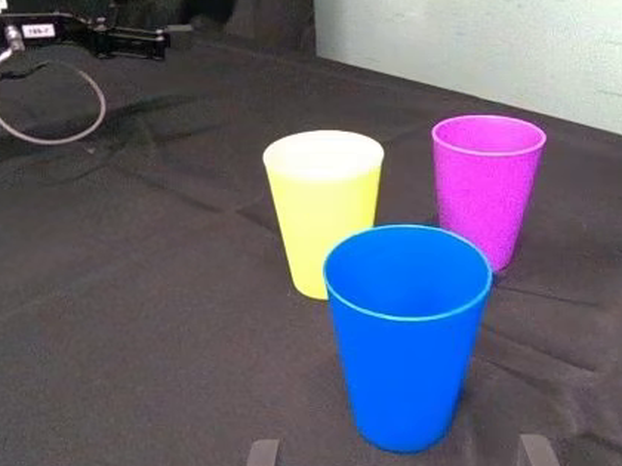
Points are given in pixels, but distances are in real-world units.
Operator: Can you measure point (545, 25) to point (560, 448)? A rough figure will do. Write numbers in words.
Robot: seventy-three centimetres
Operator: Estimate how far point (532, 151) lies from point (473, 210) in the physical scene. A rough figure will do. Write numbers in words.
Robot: five centimetres
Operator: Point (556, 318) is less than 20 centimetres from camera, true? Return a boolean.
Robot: false
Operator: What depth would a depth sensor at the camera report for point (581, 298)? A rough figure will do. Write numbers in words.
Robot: thirty-two centimetres
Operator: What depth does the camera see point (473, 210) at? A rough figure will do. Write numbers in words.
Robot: thirty-two centimetres
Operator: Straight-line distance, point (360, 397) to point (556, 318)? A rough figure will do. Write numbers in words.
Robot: fourteen centimetres
